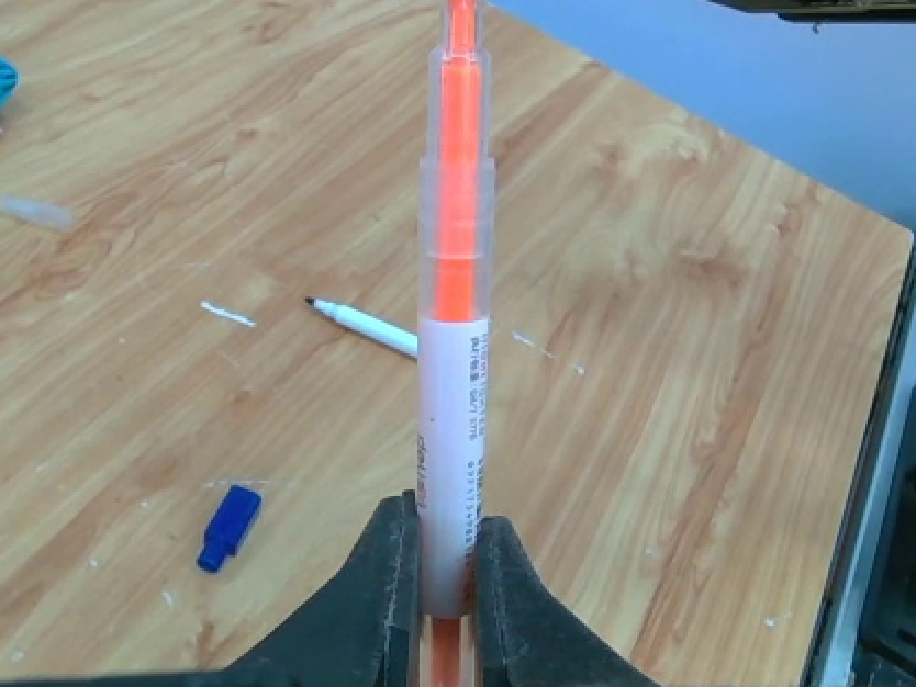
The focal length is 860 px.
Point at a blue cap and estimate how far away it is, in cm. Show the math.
Location: (238, 510)
Endpoints: (204, 570), (249, 489)
Apparent size = √((249 - 204)² + (570 - 489)²) = 93 px
Real size ≈ 3.4 cm
Distance = focal length × real size / apparent size = 860 × 3.4 / 93 = 31.4 cm
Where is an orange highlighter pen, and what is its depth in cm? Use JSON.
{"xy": [458, 170], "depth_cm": 10.7}
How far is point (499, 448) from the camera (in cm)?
38.5
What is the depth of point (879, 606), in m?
0.38
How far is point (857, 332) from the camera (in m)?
0.51
